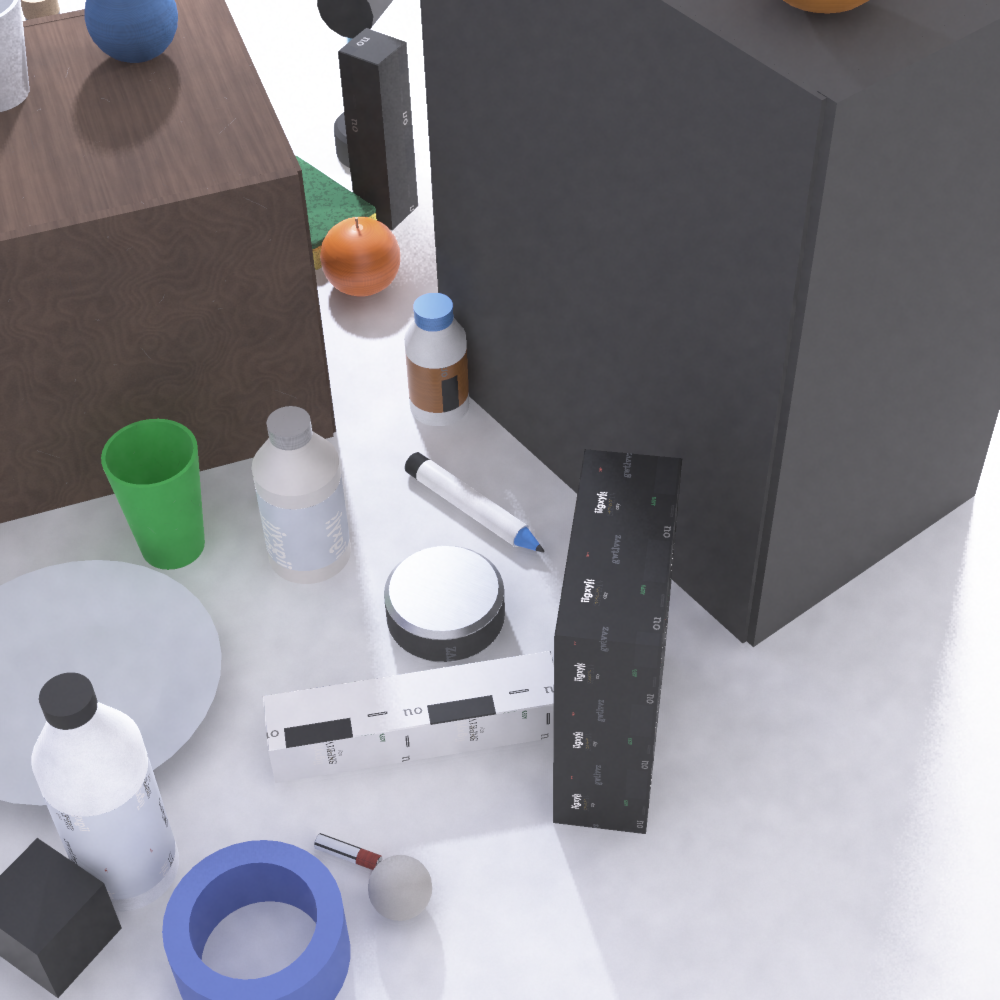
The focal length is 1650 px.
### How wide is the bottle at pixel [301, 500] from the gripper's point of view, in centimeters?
Approx. 5.9 centimeters

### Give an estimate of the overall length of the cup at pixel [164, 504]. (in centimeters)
Approx. 11.2 centimeters

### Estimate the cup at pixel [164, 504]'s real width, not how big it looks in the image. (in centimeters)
Approx. 5.9 centimeters

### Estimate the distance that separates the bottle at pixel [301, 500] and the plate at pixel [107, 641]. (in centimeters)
Approx. 17.6 centimeters

